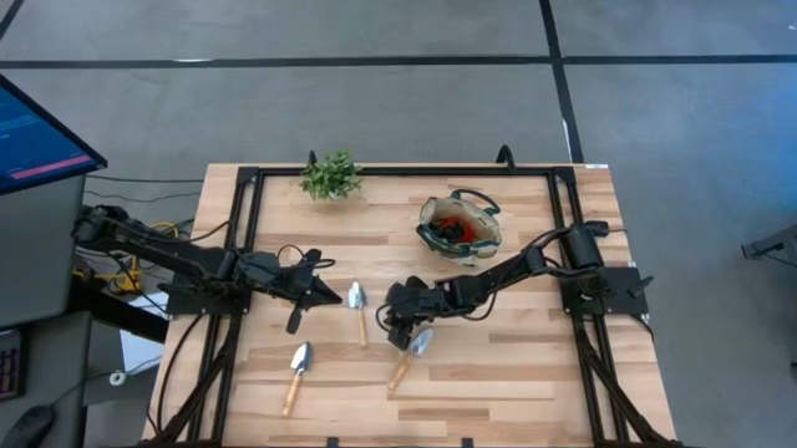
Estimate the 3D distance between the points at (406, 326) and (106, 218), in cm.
65.1
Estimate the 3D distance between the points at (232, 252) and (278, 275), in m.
0.104
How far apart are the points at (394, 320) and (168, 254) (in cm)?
49.2
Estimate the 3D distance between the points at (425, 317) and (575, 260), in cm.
35.5
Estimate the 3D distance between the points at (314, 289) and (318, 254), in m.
0.076
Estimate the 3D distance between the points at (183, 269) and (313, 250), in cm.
28.2
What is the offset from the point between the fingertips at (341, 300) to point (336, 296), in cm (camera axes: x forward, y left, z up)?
-0.8, 1.0, 1.0
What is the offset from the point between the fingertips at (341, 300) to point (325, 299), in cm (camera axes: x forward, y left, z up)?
-2.5, 3.1, 0.7
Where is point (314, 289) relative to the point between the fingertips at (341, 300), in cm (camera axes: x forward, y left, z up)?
-1.1, 5.8, 2.7
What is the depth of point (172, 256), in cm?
76.5
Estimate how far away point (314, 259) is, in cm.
87.0
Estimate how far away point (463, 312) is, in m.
0.821
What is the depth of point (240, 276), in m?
0.781
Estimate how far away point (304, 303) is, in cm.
82.7
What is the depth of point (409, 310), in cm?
81.4
